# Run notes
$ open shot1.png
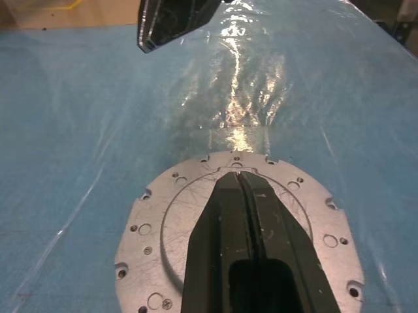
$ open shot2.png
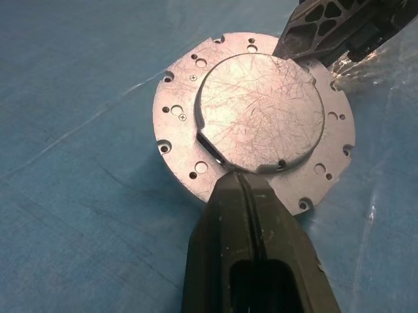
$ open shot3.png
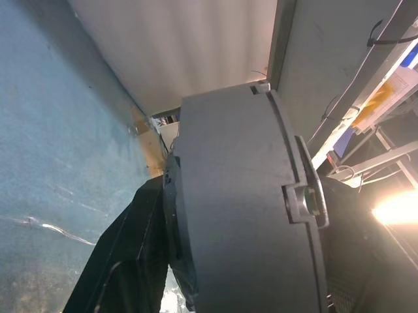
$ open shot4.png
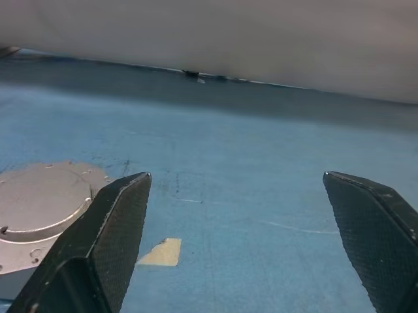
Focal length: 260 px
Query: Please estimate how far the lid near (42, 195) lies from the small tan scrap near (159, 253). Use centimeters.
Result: Estimated: 9.1 cm.
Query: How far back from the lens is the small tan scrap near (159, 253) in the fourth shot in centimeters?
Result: Somewhere near 19.5 cm.
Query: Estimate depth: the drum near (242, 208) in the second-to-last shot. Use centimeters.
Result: I'd say 6.6 cm.
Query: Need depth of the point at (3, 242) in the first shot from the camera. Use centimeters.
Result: Roughly 15.0 cm.
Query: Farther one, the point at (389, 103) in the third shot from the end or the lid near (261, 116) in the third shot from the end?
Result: The point at (389, 103) in the third shot from the end is further.
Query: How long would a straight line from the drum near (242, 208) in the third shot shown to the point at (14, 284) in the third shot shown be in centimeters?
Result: About 15.9 cm.
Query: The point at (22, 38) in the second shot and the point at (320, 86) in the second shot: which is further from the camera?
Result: The more distant is the point at (22, 38) in the second shot.
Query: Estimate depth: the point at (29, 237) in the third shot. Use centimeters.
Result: Its depth is about 17.3 cm.
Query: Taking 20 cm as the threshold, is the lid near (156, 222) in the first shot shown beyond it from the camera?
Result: Nope
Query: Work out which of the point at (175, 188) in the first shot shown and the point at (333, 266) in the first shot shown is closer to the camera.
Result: The point at (333, 266) in the first shot shown is in front.
